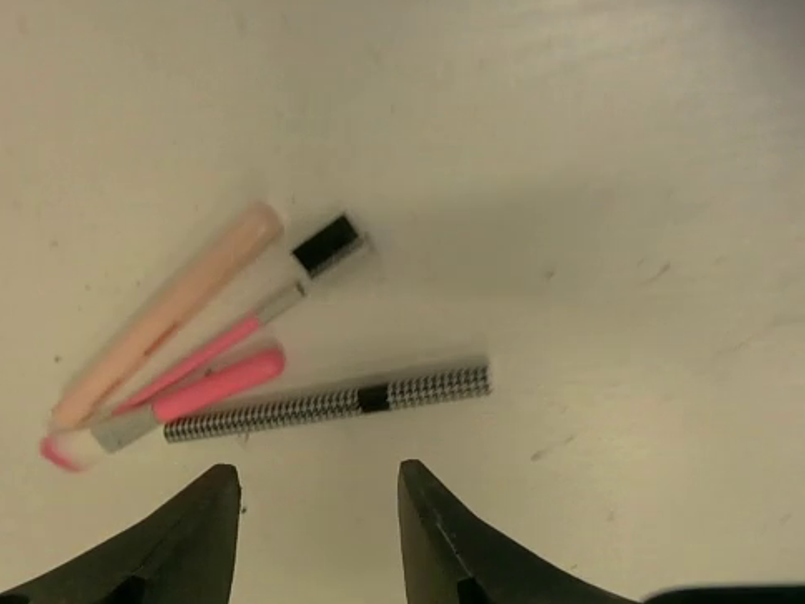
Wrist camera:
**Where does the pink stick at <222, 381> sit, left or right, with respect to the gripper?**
Left

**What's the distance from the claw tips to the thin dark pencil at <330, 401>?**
9.0 centimeters

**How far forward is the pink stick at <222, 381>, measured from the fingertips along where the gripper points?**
7.9 centimeters

